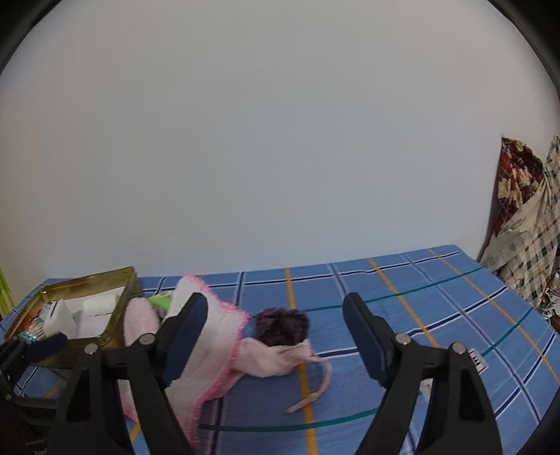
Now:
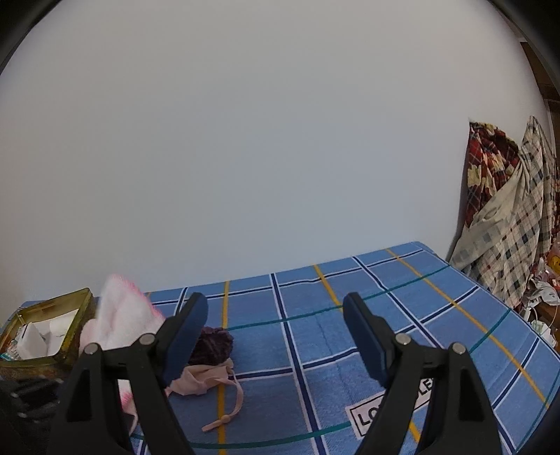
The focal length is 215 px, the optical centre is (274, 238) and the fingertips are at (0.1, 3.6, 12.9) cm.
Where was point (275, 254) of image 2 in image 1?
[324, 245]
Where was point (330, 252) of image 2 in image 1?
[382, 247]
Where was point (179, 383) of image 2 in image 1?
[260, 363]
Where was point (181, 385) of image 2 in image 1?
[262, 366]
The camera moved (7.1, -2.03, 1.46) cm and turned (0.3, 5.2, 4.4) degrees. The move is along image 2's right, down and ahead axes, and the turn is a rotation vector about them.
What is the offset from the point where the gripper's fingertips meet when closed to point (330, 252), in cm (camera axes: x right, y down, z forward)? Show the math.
Same point in image 1: (382, 247)
Lens distortion: too large to triangulate
Depth ~ 37.0 cm
Right of the camera ~ 10.0 cm
Down from the camera ~ 2.4 cm
Offset = (right, down, depth) - fingertips = (10.0, 2.4, 37.0) - (0.1, 3.6, 12.9) = (9.9, -1.2, 24.1) cm
Between the fingers? no
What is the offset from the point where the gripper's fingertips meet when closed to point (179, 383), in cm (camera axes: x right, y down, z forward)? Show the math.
Same point in image 1: (260, 363)
Lens distortion: too large to triangulate
Depth ~ 14.5 cm
Right of the camera ~ -8.4 cm
Down from the camera ~ 12.9 cm
Offset = (right, down, depth) - fingertips = (-8.4, 12.9, 14.5) - (0.1, 3.6, 12.9) = (-8.5, 9.3, 1.6) cm
Between the fingers? no
